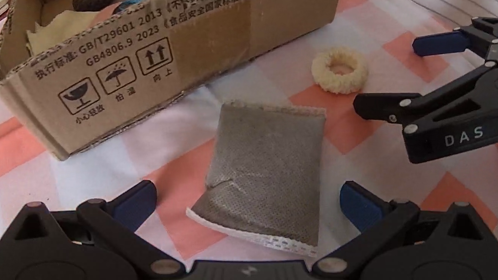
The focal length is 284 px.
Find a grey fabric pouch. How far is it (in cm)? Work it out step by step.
Location: (266, 167)
Edge pixels: (208, 173), (320, 183)
Apparent size = √((320 - 208)² + (183 - 173)²) = 112 px
Physical size ≈ 5.8 cm
Depth = focal length × physical size / apparent size = 284 × 5.8 / 112 = 14.7 cm
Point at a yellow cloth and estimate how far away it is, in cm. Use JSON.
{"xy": [62, 31], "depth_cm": 20.0}
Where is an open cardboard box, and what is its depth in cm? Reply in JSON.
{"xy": [214, 13], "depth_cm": 15.3}
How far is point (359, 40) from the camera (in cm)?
22.8
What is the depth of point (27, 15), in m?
0.186
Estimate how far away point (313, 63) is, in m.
0.195
